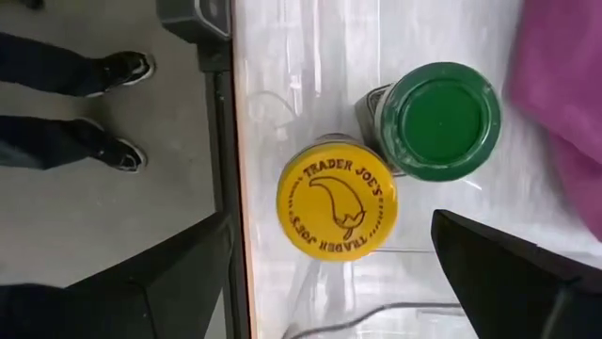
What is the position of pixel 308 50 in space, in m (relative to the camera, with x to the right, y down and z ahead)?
(0.001, -0.085, 0.216)

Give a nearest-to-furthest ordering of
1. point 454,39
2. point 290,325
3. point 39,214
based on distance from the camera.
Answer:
point 454,39, point 290,325, point 39,214

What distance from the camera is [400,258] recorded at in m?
0.233

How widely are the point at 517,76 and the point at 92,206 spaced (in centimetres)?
119.5

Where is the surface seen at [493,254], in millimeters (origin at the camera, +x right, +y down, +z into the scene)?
(46, 21, 75)

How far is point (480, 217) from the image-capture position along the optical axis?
0.223 m

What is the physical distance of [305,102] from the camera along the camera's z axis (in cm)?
22.1

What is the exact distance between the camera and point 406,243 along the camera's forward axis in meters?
0.230

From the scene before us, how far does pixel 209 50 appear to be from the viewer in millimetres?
214

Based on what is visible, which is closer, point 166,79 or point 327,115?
point 327,115

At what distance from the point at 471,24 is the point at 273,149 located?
16.1cm

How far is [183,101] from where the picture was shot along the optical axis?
941 mm

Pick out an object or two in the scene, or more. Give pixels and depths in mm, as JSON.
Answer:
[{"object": "green-lidded jar", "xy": [442, 119], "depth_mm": 110}, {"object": "yellow-lidded jar", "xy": [336, 204], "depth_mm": 118}]

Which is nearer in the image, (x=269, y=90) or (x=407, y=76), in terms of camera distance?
(x=407, y=76)

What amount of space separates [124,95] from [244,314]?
0.927m

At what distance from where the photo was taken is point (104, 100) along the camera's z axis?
943mm

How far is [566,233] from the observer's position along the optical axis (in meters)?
0.219

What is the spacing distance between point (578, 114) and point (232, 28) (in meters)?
0.224
